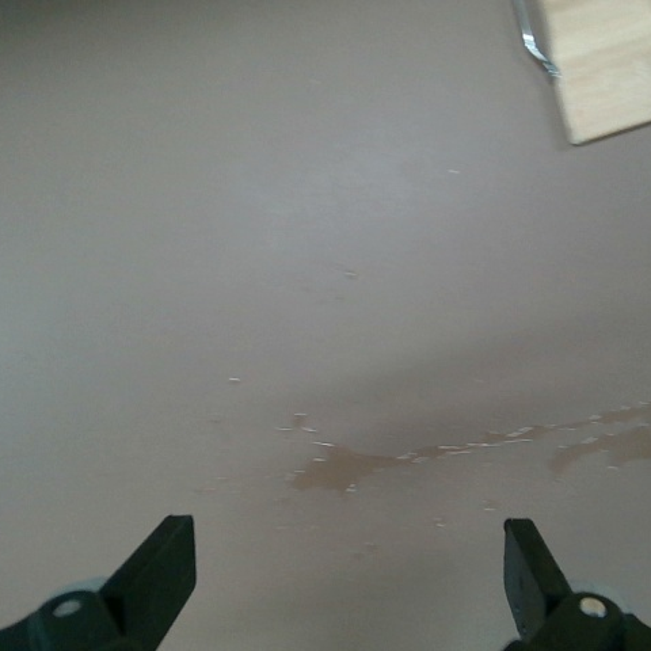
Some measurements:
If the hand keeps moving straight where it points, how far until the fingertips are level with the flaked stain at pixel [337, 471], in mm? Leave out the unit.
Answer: 360
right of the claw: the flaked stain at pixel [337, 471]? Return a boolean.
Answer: false
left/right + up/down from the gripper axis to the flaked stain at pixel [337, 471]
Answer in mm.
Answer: 39 to the left, 111 down
